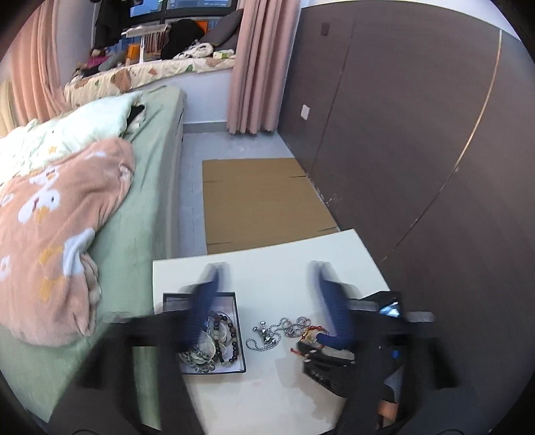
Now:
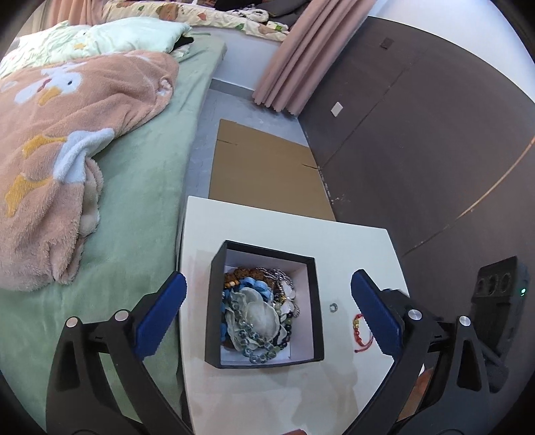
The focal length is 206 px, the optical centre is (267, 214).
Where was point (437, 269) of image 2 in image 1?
[439, 243]
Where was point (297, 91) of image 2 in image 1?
[265, 107]
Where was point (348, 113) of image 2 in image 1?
[315, 113]
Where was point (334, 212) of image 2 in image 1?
[331, 214]
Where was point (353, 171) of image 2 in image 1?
[336, 168]
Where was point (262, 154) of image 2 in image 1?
[248, 181]
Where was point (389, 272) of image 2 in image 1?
[358, 274]
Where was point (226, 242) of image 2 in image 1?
[164, 294]
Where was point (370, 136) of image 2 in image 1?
[340, 128]
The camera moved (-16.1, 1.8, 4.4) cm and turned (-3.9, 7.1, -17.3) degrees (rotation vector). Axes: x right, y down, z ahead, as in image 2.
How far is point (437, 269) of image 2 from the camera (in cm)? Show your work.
Same point in image 1: (439, 243)
Lens distortion: too large to triangulate
Estimated depth ≈ 55.0 cm
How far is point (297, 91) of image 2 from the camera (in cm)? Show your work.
Same point in image 1: (265, 107)
Lens distortion: too large to triangulate
Estimated depth ≈ 143.8 cm
